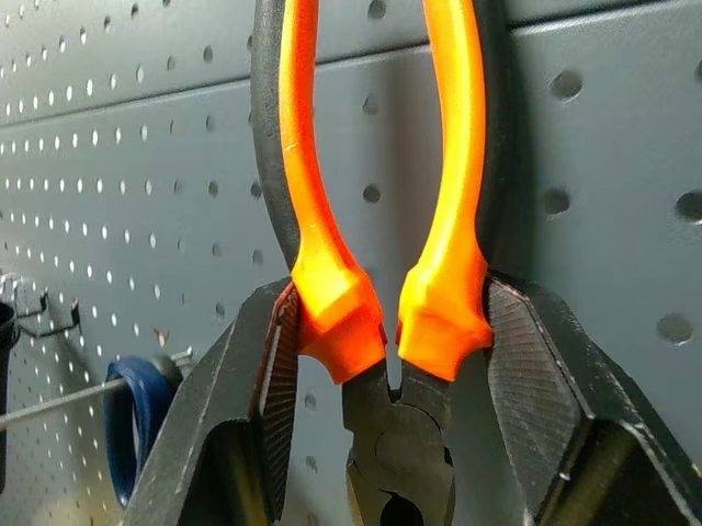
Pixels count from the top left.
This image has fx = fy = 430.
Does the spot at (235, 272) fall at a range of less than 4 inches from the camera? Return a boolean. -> false
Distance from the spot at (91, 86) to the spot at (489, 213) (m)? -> 0.206 metres
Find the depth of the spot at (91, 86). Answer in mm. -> 207 millimetres
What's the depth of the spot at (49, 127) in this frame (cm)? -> 23.7 centimetres
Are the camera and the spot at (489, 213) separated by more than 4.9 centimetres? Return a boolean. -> true
